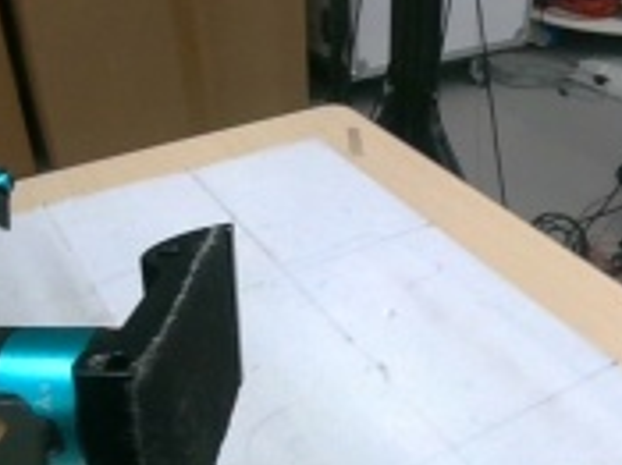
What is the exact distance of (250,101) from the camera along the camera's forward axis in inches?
86.72

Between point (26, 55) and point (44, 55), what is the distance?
6.4 cm

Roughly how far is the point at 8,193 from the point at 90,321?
11.6cm

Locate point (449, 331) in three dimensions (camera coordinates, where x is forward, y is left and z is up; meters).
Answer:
(0.506, -0.093, -0.066)

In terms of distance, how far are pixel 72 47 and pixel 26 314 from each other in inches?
58.70

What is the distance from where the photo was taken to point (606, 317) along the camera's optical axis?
51.3 centimetres

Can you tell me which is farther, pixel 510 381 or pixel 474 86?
pixel 474 86

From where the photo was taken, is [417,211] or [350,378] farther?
[417,211]

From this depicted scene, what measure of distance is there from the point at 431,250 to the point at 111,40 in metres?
1.547

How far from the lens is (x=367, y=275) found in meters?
0.566

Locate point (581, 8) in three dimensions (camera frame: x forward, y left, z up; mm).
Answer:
(2770, -989, 816)

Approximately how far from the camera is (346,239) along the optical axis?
60.8cm

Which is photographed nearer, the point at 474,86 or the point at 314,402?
the point at 314,402

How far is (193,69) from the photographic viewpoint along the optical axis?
6.813ft

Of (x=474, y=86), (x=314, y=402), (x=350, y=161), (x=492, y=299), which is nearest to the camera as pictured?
(x=314, y=402)

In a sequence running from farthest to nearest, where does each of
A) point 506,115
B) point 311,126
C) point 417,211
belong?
point 506,115 → point 311,126 → point 417,211

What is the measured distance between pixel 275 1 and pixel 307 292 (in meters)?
1.689

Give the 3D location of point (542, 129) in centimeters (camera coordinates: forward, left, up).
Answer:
(227.0, -69.2, 30.7)

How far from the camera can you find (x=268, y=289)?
55.4cm

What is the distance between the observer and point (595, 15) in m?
2.746

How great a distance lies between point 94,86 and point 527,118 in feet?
4.120

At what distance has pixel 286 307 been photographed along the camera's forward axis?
1.762ft

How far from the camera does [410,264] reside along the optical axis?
1.876 ft
